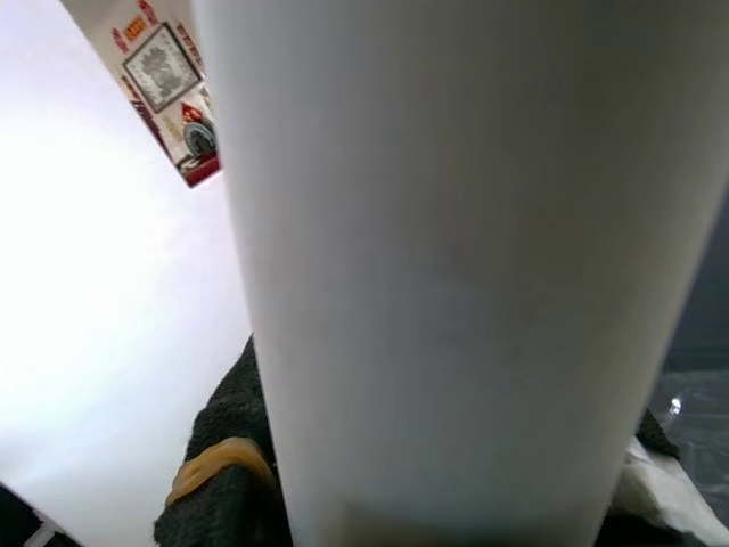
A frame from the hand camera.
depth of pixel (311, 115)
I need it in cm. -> I'd estimate 4.2 cm.
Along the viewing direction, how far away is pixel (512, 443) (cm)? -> It's 5.2 cm away.
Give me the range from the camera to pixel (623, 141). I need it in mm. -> 39 mm from the camera.
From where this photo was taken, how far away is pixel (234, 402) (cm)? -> 6.9 cm, roughly.
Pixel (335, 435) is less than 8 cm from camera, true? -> Yes.
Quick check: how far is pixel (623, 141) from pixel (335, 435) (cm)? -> Roughly 4.3 cm in a straight line.
